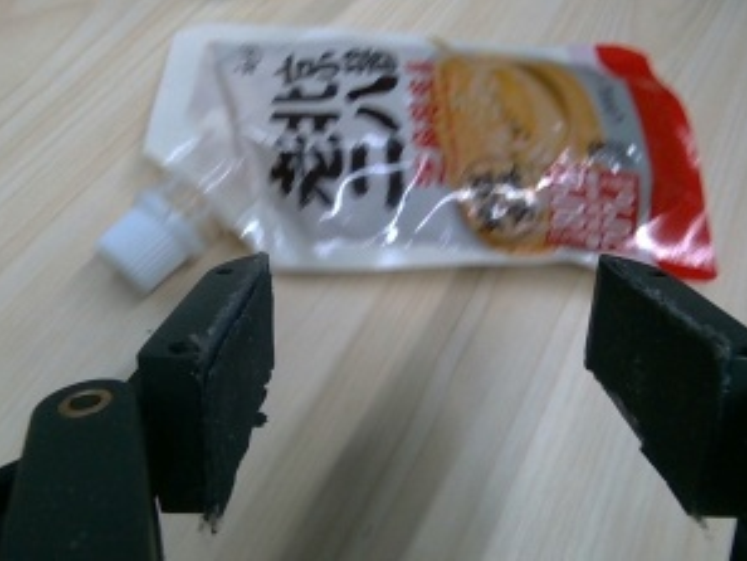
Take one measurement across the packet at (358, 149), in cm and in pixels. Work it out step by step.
True size ≈ 15.8 cm
Endpoints: (146, 144), (695, 157)
Apparent size = √((695 - 146)² + (157 - 144)²) = 549 px
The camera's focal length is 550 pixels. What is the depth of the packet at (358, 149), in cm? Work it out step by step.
Depth = focal length · true size / apparent size = 550 · 15.8 / 549 = 15.8 cm
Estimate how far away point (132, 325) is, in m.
0.134
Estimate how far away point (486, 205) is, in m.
0.147
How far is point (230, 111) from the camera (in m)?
0.150
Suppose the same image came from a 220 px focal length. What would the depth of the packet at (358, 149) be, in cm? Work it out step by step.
Depth = focal length · true size / apparent size = 220 · 15.8 / 549 = 6.3 cm
